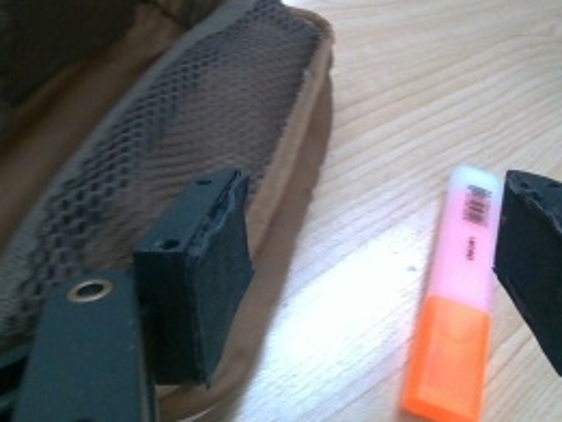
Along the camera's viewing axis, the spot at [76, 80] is 23.2 centimeters out.
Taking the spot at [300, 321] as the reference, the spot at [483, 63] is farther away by 12.9 centimeters.
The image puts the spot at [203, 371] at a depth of 8.3 centimeters.
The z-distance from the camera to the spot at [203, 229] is 8.6 centimeters.
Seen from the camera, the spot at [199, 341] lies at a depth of 8.1 centimeters.
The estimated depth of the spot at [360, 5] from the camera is 34.2 centimeters.
